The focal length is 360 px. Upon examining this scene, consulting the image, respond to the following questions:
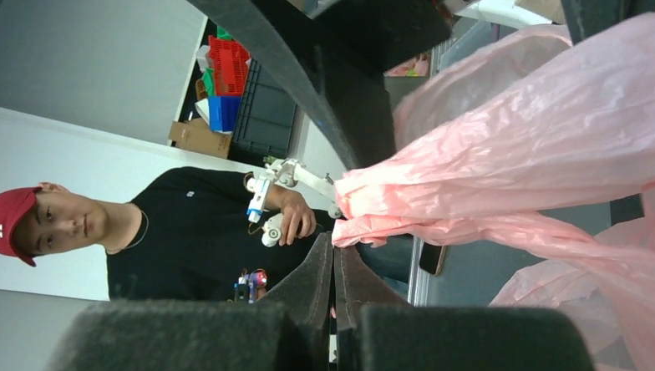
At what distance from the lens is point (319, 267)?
0.326ft

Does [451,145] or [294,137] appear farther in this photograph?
[294,137]

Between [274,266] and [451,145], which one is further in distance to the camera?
[274,266]

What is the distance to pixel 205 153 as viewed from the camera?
83.21 inches

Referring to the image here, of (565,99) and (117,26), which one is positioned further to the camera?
(117,26)

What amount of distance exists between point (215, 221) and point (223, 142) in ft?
3.554

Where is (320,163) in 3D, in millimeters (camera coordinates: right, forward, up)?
(-42, 2313, 140)

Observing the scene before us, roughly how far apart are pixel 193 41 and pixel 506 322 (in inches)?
107.98

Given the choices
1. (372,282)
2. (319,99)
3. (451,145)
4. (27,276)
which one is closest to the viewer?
(372,282)

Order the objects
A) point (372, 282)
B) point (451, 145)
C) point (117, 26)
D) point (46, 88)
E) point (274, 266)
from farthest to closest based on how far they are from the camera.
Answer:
point (117, 26) → point (46, 88) → point (274, 266) → point (451, 145) → point (372, 282)

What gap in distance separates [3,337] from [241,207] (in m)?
1.568

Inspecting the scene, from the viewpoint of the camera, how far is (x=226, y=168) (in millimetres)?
2143

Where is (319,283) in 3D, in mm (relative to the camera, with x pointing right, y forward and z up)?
(-2, 87, -24)

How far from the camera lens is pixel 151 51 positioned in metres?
2.339

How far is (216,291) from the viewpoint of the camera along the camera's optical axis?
3.502 feet

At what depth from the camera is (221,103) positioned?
2118mm

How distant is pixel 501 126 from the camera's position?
10.6 centimetres

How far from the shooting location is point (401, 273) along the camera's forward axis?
1.107 metres

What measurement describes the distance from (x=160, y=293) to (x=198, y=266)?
12.3 cm

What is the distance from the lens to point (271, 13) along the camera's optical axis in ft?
0.441

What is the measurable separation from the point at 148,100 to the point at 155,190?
1307 millimetres

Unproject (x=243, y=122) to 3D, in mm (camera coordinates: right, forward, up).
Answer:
(-498, 2181, 375)

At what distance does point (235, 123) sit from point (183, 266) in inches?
49.33
